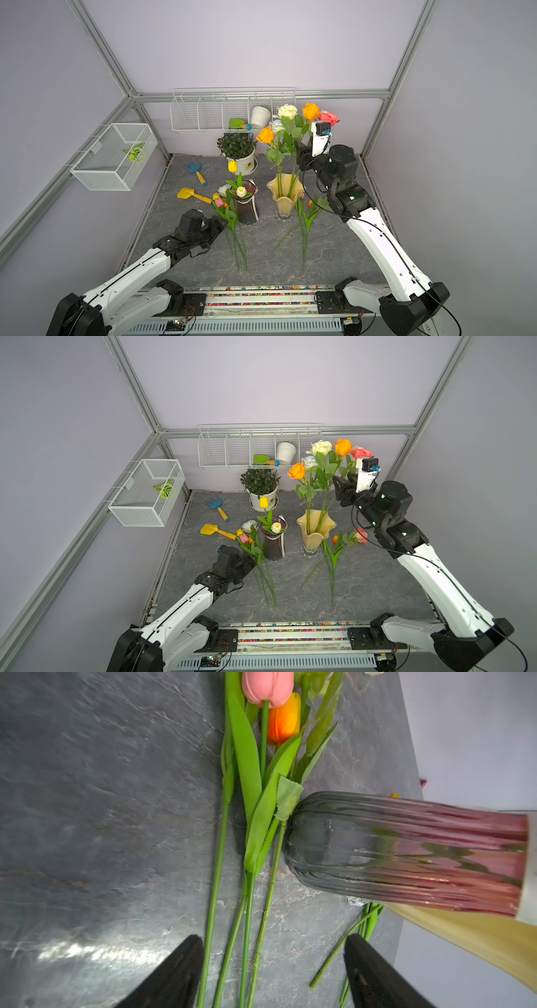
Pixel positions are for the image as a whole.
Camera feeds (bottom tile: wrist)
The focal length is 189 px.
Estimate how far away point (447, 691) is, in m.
0.409
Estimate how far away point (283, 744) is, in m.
0.156
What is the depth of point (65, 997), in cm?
10.4
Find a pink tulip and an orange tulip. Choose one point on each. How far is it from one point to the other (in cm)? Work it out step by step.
Pink tulip: pixel (266, 686), depth ≈ 12.6 cm
Orange tulip: pixel (283, 718), depth ≈ 15.1 cm
Difference in the image plane ≈ 1.4 cm
Depth difference = 15.1 − 12.6 = 2.5 cm
Total distance = √(difference in the image plane² + depth difference²) = √(1.4² + 2.5²) = 2.9 cm
